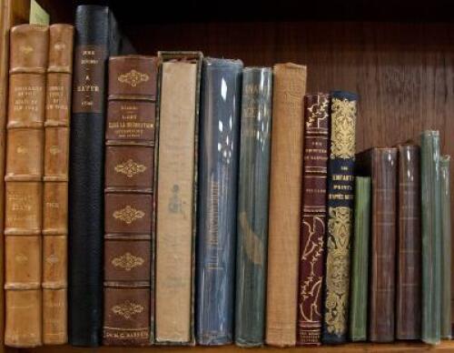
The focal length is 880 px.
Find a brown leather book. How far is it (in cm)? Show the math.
Pixel: (24, 183)
Edge pixels: (21, 344), (29, 25)
Span in pixels = sqrt((29 - 21)^2 + (344 - 25)^2) = 319 px
Physical span: about 25.6 cm
Distance from the camera = focal length * physical span / span in pixels = 880 * 25.6 / 319 = 70.6 cm
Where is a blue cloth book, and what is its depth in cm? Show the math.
Pixel: (217, 200)
Edge pixels: (214, 345), (222, 61)
Span in pixels = sqrt((222 - 214)^2 + (345 - 61)^2) = 284 px
Physical span: about 23.1 cm
Distance from the camera = focal length * physical span / span in pixels = 880 * 23.1 / 284 = 71.6 cm
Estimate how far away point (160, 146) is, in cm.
71.5
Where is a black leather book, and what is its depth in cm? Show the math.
Pixel: (90, 169)
Edge pixels: (82, 344), (95, 5)
Span in pixels = sqrt((95 - 82)^2 + (344 - 5)^2) = 339 px
Physical span: about 27.4 cm
Distance from the camera = focal length * physical span / span in pixels = 880 * 27.4 / 339 = 71.1 cm
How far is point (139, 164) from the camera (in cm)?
71.1
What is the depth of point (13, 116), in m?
0.713
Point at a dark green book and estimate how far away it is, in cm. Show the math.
Pixel: (251, 204)
Edge pixels: (249, 346), (257, 67)
Span in pixels = sqrt((257 - 249)^2 + (346 - 67)^2) = 279 px
Physical span: about 22.7 cm
Distance from the camera = focal length * physical span / span in pixels = 880 * 22.7 / 279 = 71.6 cm
